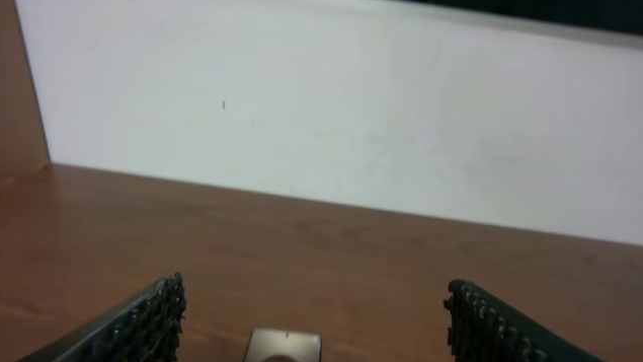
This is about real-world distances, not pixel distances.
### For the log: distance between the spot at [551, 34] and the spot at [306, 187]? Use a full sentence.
A straight line from the spot at [551, 34] to the spot at [306, 187] would be 49.8 cm long.

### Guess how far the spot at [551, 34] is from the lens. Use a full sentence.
The image puts the spot at [551, 34] at a depth of 53.5 cm.

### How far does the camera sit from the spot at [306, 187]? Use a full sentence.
The distance between the lens and the spot at [306, 187] is 65.7 cm.

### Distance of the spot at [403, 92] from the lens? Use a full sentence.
In camera coordinates, the spot at [403, 92] has a depth of 57.8 cm.

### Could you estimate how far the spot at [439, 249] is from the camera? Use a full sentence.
The distance between the lens and the spot at [439, 249] is 56.4 cm.

